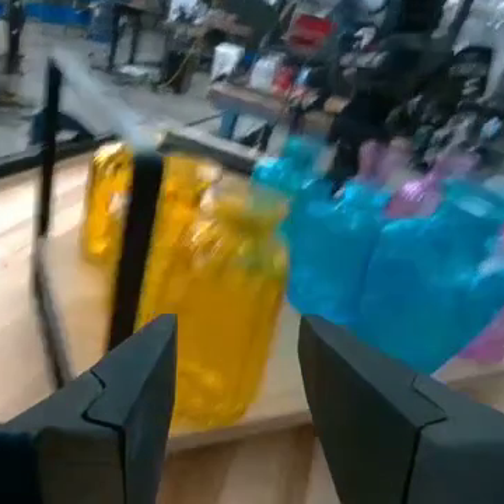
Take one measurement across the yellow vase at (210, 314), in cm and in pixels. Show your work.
Real span ≈ 12.3 cm
Edges: (181, 424), (245, 185)
Span in the image = √((245 − 181)² + (424 − 185)²) = 247 px
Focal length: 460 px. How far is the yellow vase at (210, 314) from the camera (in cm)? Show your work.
Depth = focal length × real span ÷ span in the image = 460 × 12.3 ÷ 247 = 22.9 cm
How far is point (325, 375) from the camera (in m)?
0.087
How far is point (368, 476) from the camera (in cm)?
7.2
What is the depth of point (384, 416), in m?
0.067
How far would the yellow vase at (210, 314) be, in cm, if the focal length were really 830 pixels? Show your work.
Depth = focal length × real span ÷ span in the image = 830 × 12.3 ÷ 247 = 41.3 cm
